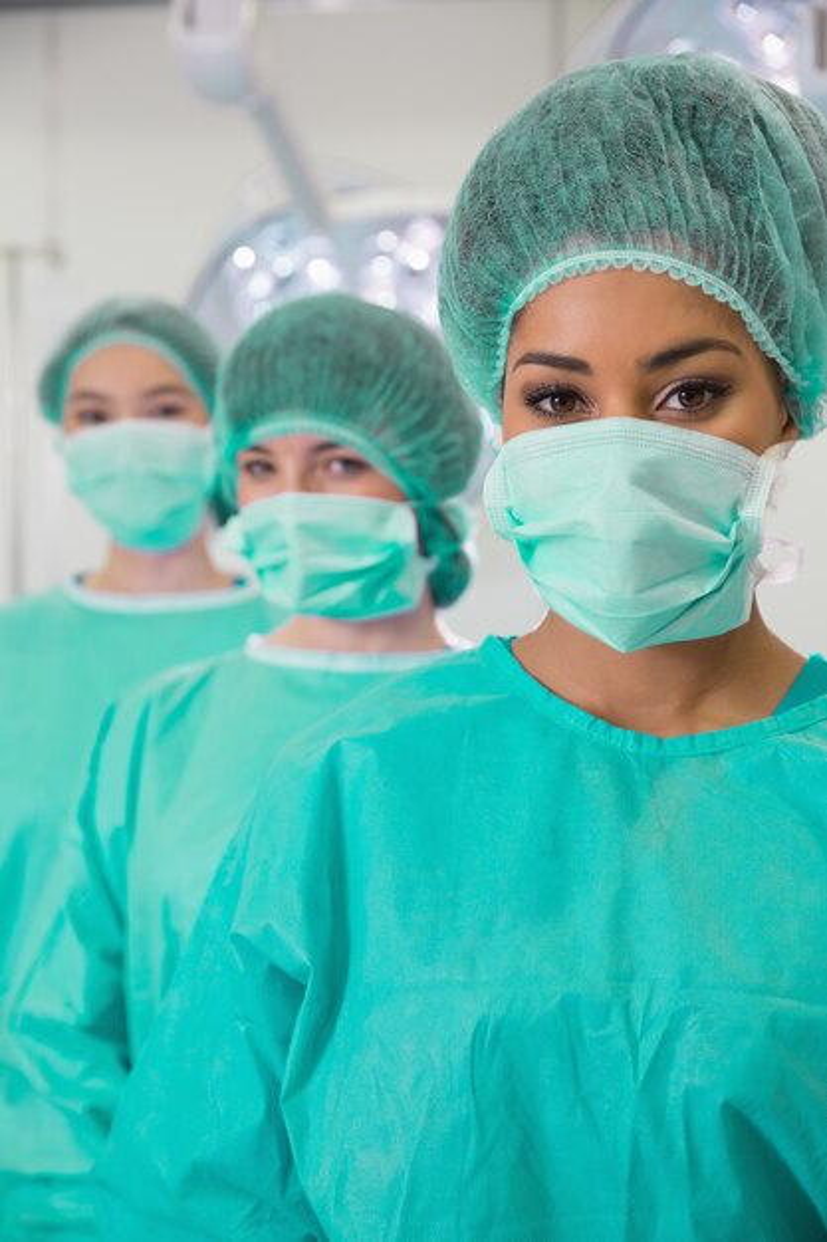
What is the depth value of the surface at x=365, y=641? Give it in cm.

169.1 centimeters

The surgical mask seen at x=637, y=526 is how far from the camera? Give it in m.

1.131 meters

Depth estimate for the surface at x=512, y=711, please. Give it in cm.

120.2 centimeters

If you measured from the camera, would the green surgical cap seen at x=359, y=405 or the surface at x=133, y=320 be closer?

the green surgical cap seen at x=359, y=405

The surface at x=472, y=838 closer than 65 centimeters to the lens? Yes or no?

no

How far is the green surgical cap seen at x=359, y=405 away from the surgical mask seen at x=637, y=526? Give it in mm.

549 millimeters

